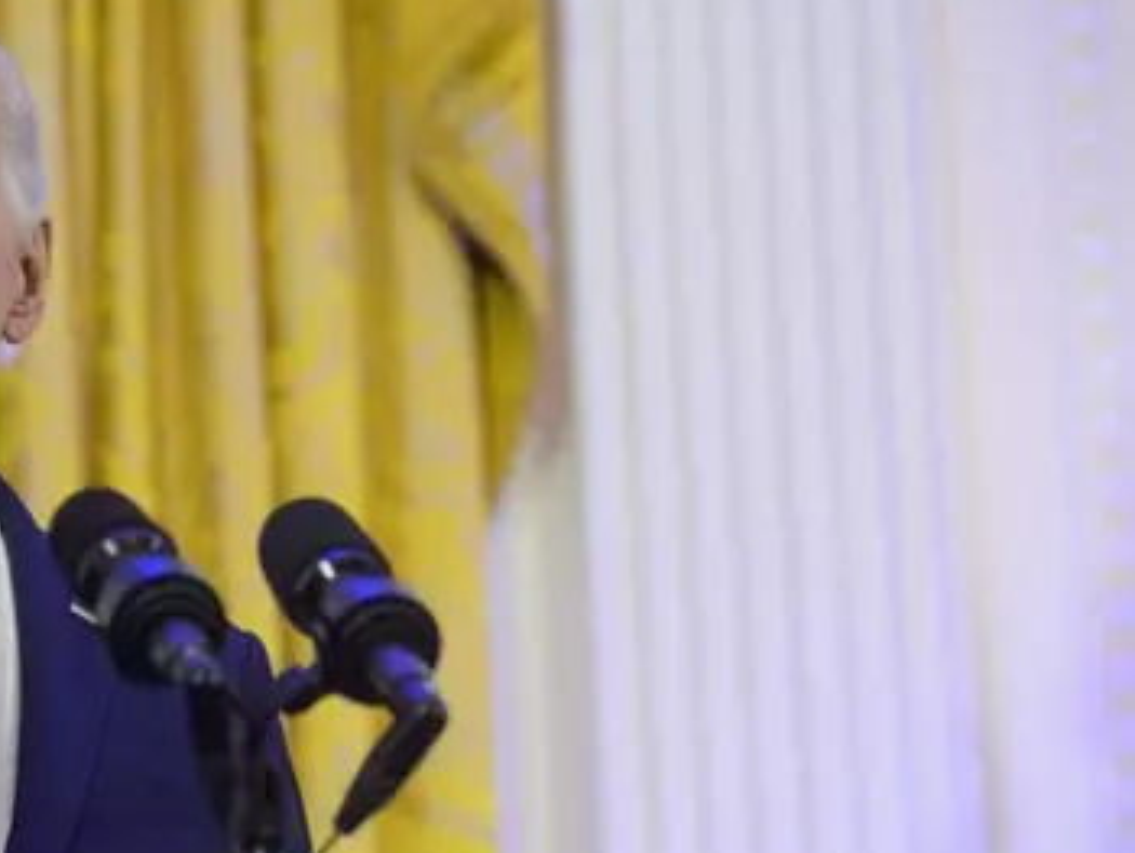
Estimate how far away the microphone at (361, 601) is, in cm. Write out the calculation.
Edge pixels: (303, 497), (395, 702)
Real size parallel to the image plane ≈ 10.3 cm
Size in the image = sqrt((395 - 303)^2 + (702 - 497)^2) = 225 px
Focal length ≈ 6370 px
Depth = focal length * real size / size in the image = 6370 * 10.3 / 225 = 291.6 cm
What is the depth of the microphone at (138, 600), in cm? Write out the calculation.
Edge pixels: (80, 490), (208, 689)
Real size parallel to the image plane ≈ 10.8 cm
Size in the image = sqrt((208 - 80)^2 + (689 - 490)^2) = 237 px
Depth = focal length * real size / size in the image = 6370 * 10.8 / 237 = 290.3 cm
